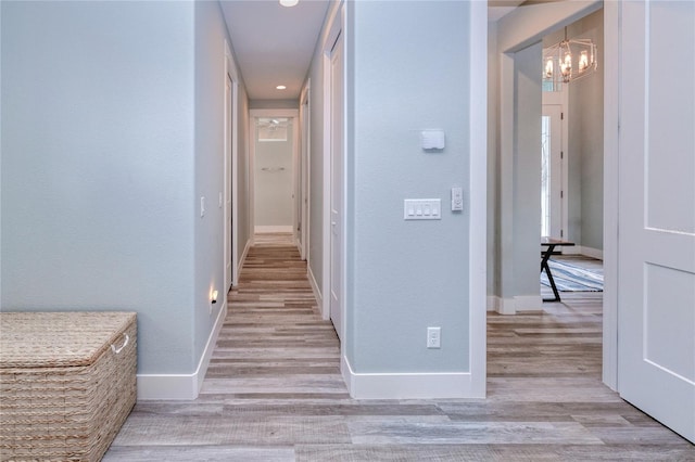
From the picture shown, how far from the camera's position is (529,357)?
11.4ft

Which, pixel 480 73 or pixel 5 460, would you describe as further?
pixel 480 73

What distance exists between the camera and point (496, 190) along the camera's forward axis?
4660 millimetres

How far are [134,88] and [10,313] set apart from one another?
1226 millimetres

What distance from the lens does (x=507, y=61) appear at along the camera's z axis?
15.0ft

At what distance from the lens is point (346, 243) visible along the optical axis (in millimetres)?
2895

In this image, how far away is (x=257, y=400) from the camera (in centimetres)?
271

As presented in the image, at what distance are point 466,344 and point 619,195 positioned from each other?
3.55 ft

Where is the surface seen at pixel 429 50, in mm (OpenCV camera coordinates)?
(405, -893, 2699)

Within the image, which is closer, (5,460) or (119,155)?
(5,460)

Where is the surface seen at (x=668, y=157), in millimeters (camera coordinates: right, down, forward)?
(1416, -323, 2412)

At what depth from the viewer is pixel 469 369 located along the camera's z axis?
2.78 m

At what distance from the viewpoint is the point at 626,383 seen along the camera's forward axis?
2.73m

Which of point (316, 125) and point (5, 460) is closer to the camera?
point (5, 460)

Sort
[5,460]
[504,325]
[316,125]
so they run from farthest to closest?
[316,125]
[504,325]
[5,460]

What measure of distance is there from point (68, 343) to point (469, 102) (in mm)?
2089

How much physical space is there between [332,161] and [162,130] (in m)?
1.92

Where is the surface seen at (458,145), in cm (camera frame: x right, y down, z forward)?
(55, -42, 272)

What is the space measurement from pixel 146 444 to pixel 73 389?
1.38 ft

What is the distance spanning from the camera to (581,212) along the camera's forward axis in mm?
9086

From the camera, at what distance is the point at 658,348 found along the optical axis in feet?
8.17

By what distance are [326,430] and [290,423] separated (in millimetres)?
175

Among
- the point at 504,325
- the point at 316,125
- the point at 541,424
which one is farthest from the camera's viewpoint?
the point at 316,125
